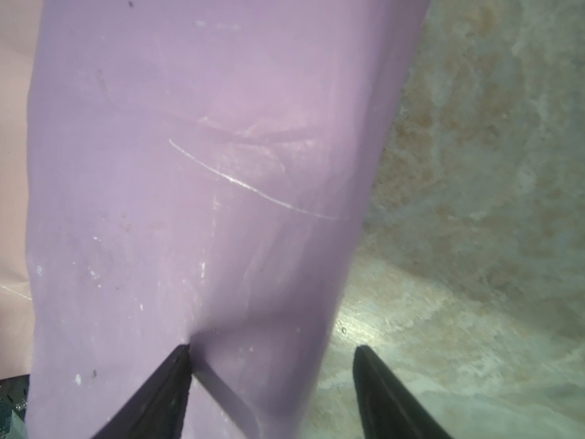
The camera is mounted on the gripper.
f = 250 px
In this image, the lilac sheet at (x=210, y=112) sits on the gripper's left.
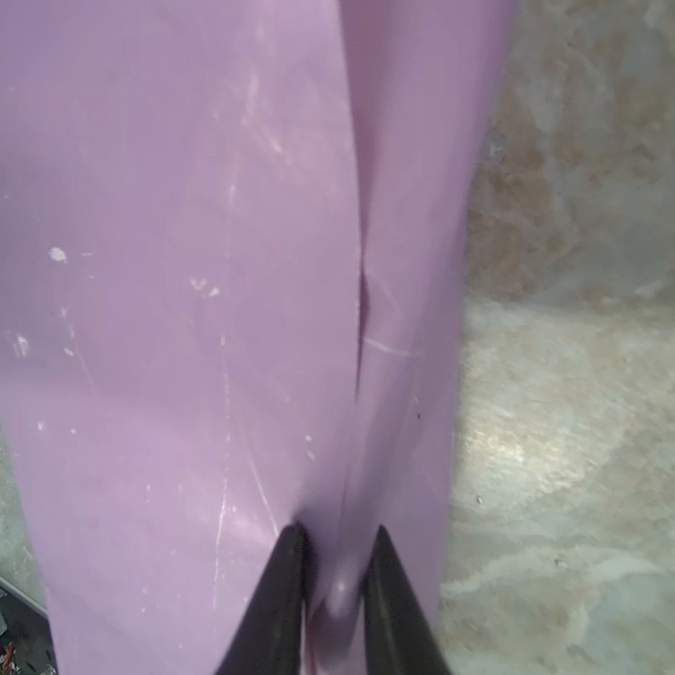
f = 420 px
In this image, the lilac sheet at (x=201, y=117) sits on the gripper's left.
